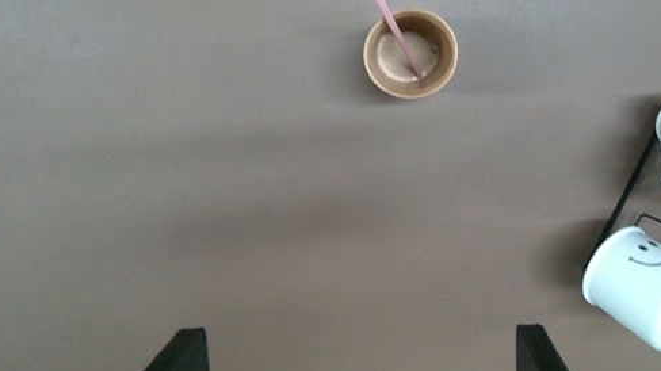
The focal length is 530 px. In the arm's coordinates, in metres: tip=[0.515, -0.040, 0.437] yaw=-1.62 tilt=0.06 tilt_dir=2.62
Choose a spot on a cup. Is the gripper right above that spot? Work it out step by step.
Cup: at (646, 286)
Where the gripper would land: (395, 130)
Error right in the image ~ 0.232 m
Error up in the image ~ -0.128 m
Image right, in the arm's axes = (cos(yaw), sin(yaw)) = (cos(-1.62), sin(-1.62)) = (-0.049, -0.999)
Image up, in the arm's axes = (-sin(yaw), cos(yaw)) = (0.999, -0.049)
Move = error right * image right + error up * image up = 0.232 * (-0.049, -0.999) + (-0.128) * (0.999, -0.049) = (-0.139, -0.225) m
Target = tip + move = (0.515, -0.040) + (-0.139, -0.225) = (0.376, -0.265) m
Distance to move = sqrt((-0.139)**2 + (-0.225)**2) = 0.264 m
Lined up (within 0.02 m)? 0.264 >= 0.02, so no
